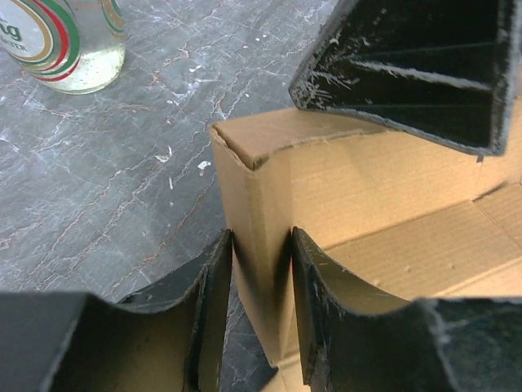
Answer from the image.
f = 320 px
Given that the paper box at pixel 367,188 won't move, must the bottle at pixel 65,41 go left or right to reach it?
right

To head to the paper box at pixel 367,188, should the bottle at pixel 65,41 move down or up in the image?
down

